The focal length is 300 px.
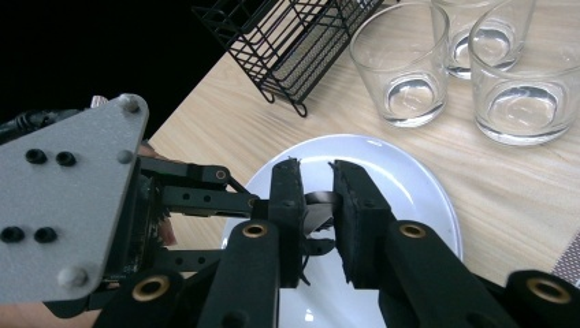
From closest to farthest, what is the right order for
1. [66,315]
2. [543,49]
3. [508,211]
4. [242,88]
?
1. [66,315]
2. [508,211]
3. [543,49]
4. [242,88]

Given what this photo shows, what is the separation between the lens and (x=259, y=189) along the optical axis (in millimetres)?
304

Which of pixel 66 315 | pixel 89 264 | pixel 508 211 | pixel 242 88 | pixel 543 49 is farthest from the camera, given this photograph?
pixel 242 88

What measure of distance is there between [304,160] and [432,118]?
125 mm

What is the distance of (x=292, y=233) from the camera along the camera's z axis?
0.243ft

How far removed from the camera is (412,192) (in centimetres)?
23.5

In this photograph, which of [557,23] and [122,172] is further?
[557,23]

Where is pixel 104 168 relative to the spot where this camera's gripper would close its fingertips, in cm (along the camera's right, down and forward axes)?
(-6.4, -0.5, -2.5)

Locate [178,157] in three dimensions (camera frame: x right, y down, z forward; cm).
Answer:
(-16.0, -0.8, 42.9)

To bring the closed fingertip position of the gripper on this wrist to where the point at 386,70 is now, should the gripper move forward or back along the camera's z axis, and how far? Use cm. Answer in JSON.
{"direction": "forward", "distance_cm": 10.4}

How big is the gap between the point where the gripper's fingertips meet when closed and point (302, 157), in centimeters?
18.7

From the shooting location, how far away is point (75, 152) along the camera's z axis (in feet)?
0.28

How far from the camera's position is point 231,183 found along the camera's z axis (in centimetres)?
16.0

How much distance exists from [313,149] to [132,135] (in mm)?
215

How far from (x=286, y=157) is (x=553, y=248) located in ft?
0.71

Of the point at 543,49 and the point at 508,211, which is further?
the point at 543,49

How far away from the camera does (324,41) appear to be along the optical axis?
394mm

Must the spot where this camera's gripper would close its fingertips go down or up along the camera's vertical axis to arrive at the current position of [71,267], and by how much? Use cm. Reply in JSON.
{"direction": "down", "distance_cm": 2.1}

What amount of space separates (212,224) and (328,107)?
0.19 meters

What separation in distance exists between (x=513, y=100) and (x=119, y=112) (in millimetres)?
217

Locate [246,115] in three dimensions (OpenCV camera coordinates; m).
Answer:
(-0.057, -0.065, 0.403)

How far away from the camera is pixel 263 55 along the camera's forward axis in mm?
411

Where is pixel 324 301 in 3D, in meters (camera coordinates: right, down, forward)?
(0.028, 0.109, 0.234)

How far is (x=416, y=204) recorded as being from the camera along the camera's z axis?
231 mm

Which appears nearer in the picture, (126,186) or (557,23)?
(126,186)

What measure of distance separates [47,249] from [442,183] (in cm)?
25.1

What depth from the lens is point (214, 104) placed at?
0.45m
